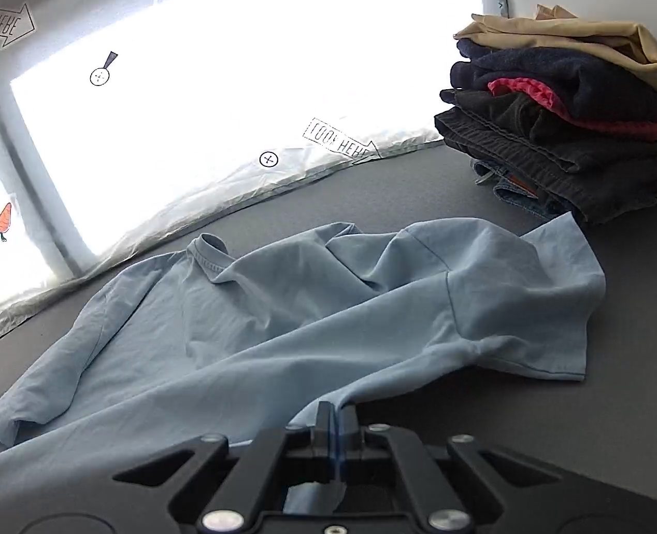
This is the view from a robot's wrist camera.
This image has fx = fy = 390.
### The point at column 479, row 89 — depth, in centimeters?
around 40.8 centimeters

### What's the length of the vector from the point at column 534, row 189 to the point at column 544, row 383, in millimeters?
around 222 millimeters

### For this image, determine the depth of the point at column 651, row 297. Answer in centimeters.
around 27.0 centimeters

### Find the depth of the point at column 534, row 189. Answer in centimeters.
around 35.6 centimeters

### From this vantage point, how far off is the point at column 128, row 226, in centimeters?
around 55.0 centimeters

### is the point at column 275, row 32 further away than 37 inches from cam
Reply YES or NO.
NO

